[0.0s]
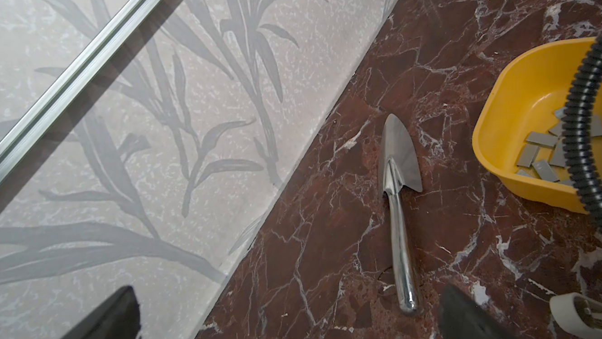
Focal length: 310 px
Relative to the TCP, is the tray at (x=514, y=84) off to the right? yes
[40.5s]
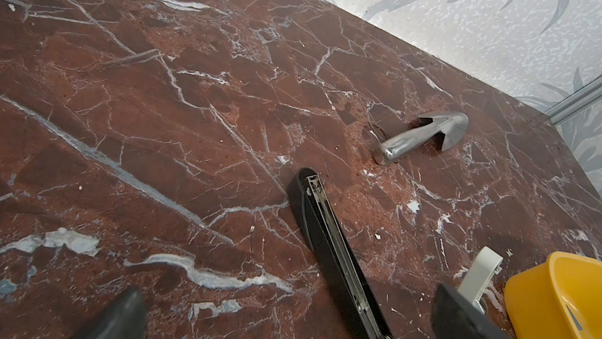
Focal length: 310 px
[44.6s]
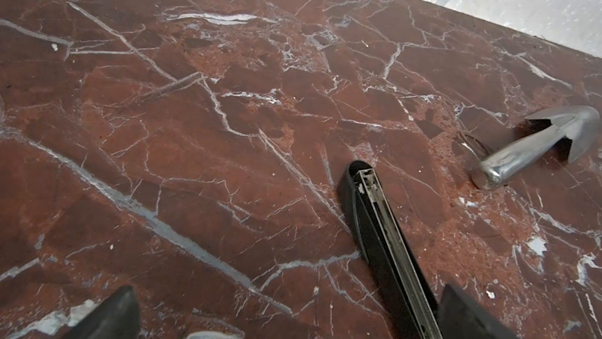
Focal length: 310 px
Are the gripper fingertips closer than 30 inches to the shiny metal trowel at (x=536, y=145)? yes
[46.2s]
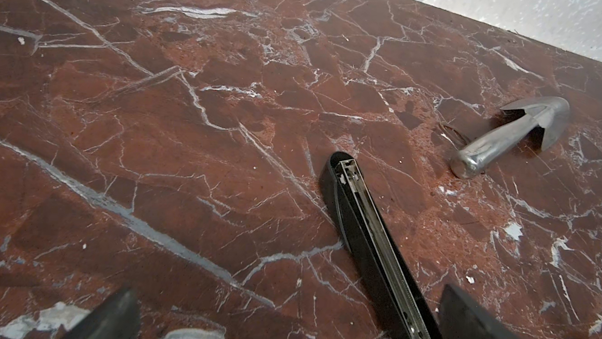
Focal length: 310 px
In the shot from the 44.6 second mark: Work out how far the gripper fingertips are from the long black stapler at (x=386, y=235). About 5.2 inches from the long black stapler at (x=386, y=235).
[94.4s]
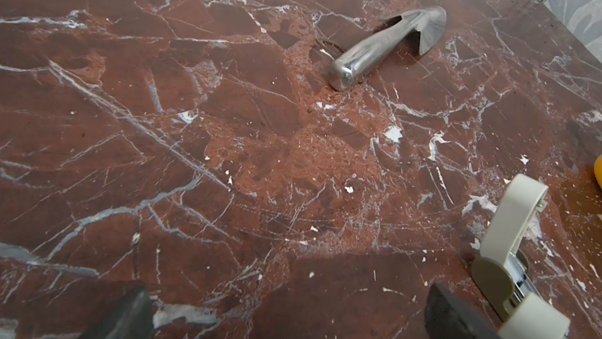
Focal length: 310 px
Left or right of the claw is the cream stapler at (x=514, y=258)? Right.
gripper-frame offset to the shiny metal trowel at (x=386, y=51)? Move the gripper 3.8 inches right, 0.7 inches up and 9.0 inches forward.
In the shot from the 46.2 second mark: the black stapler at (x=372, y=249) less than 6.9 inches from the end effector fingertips yes
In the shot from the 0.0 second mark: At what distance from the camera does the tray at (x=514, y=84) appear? Close to 14.0 inches.
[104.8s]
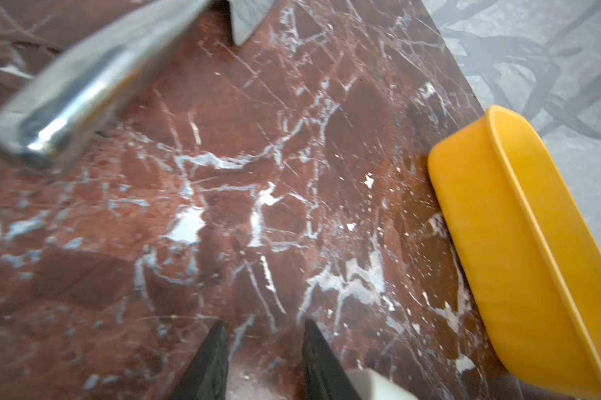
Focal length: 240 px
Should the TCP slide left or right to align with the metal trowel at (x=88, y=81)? Easy: left.
